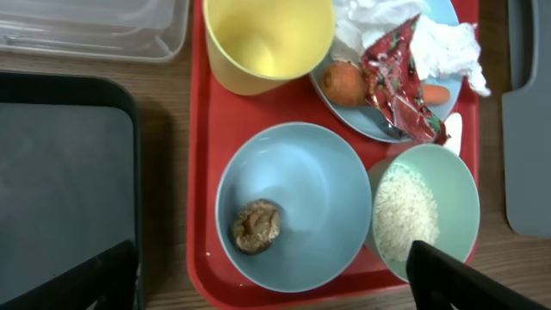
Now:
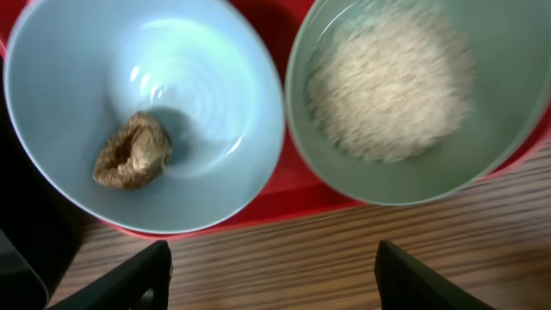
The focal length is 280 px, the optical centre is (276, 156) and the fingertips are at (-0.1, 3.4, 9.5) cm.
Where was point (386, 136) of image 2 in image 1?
[399, 242]
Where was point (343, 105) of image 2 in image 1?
[376, 219]
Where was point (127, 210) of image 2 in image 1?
[252, 268]
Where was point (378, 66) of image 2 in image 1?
[396, 199]
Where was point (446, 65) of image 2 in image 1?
[426, 205]
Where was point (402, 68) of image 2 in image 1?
[408, 202]
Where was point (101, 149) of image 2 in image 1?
[229, 220]
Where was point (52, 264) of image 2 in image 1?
out of view
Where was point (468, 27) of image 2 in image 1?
[436, 188]
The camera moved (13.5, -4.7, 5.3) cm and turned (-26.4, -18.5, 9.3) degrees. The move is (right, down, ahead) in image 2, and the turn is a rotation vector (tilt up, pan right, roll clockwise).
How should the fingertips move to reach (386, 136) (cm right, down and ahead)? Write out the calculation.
Same point in image 1: (399, 242)
Lens distortion: small
Corrected for the turn = (399, 242) rotated by (26.4, 18.5, -9.3) degrees = (531, 80)
Disparity in x = 531 - 386 = 145 px
Pixels from centre = 531 - 276 = 255 px
Depth = (focal length * move right - pixels from centre * move ahead) / disparity = (280 * 13.5 - 255 * 5.3) / 145 = (3780 - 1351.5) / 145 = 2428.5 / 145 = 16.7 cm
Right of the camera = (x - centre x) * depth / focal length = (386 - 276) * 16.7 / 280 = 6.6 cm
Down from the camera = (y - centre y) * depth / focal length = (136 - 156) * 16.7 / 280 = -1.2 cm
Offset = (right, down, depth) - fingertips = (6.6, -1.2, 16.7) - (-0.1, 3.4, 9.5) = (6.7, -4.6, 7.2) cm
Between the fingers? no
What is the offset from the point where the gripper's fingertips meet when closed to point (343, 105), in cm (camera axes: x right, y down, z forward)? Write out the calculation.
Same point in image 1: (376, 219)
Lens distortion: small
Corrected for the turn = (376, 219) rotated by (26.4, 18.5, -9.3) degrees = (500, 56)
Disparity in x = 500 - 343 = 157 px
Pixels from centre = 500 - 276 = 224 px
Depth = (focal length * move right - pixels from centre * move ahead) / disparity = (280 * 13.5 - 224 * 5.3) / 157 = (3780 - 1187.2) / 157 = 2592.8 / 157 = 16.5 cm
Right of the camera = (x - centre x) * depth / focal length = (343 - 276) * 16.5 / 280 = 3.9 cm
Down from the camera = (y - centre y) * depth / focal length = (105 - 156) * 16.5 / 280 = -3.0 cm
Offset = (right, down, depth) - fingertips = (3.9, -3.0, 16.5) - (-0.1, 3.4, 9.5) = (4.0, -6.4, 7.0) cm
Between the fingers? no
